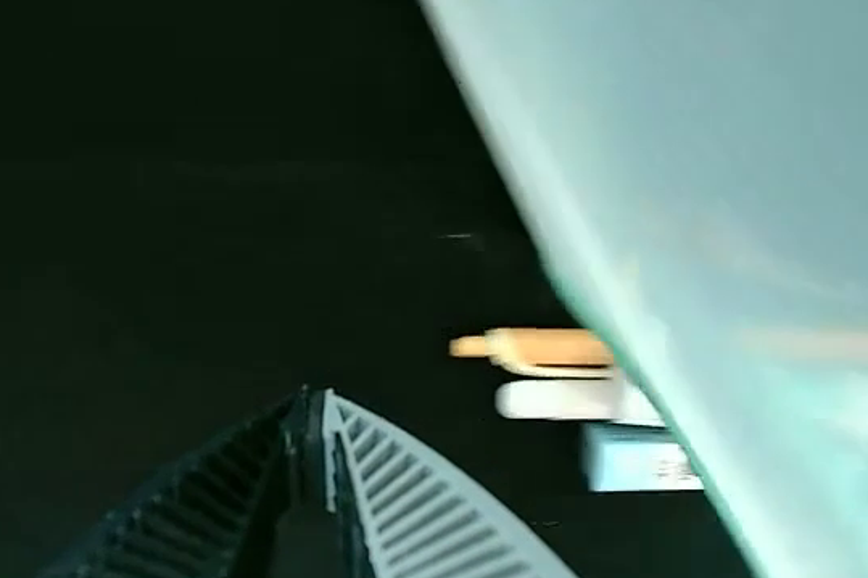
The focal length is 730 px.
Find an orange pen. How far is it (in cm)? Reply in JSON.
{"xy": [543, 346], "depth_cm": 21.8}
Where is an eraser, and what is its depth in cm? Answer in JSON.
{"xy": [640, 461], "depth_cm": 22.6}
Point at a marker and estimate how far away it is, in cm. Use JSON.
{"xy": [567, 401], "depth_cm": 22.3}
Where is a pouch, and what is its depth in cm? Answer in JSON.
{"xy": [704, 145], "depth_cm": 20.6}
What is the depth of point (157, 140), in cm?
20.8
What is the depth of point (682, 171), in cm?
20.7
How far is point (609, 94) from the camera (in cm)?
20.2
